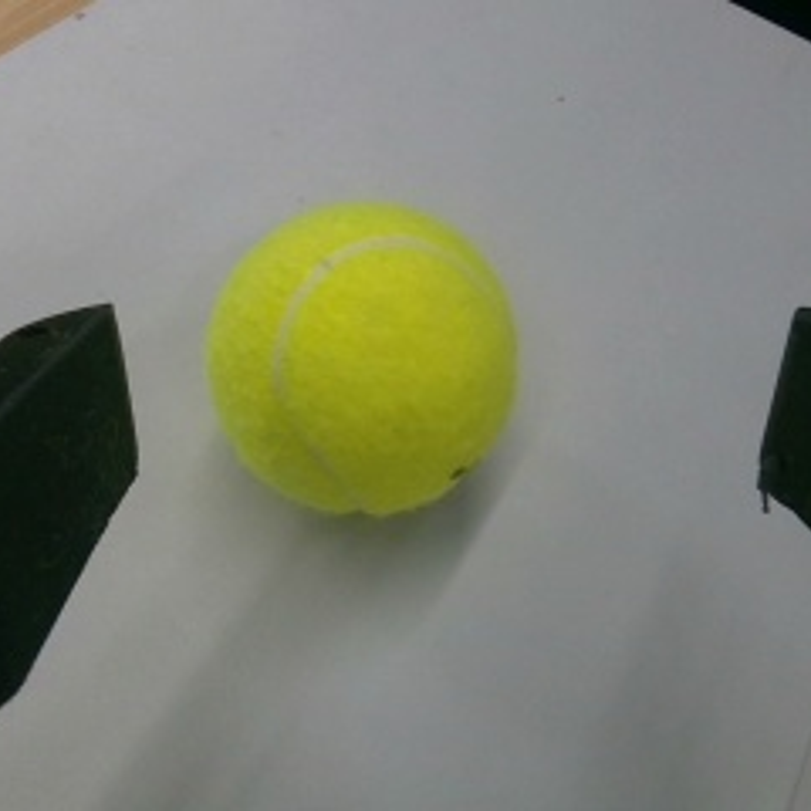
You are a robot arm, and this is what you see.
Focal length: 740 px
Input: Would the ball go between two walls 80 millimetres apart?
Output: yes
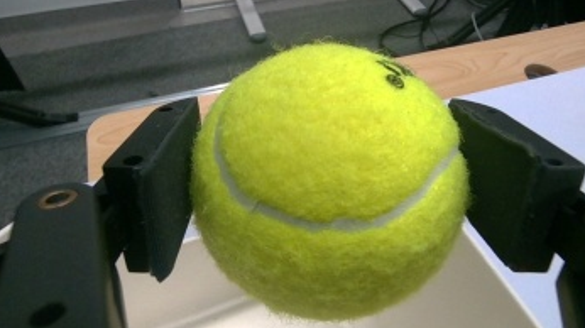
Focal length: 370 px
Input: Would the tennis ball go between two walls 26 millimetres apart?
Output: no
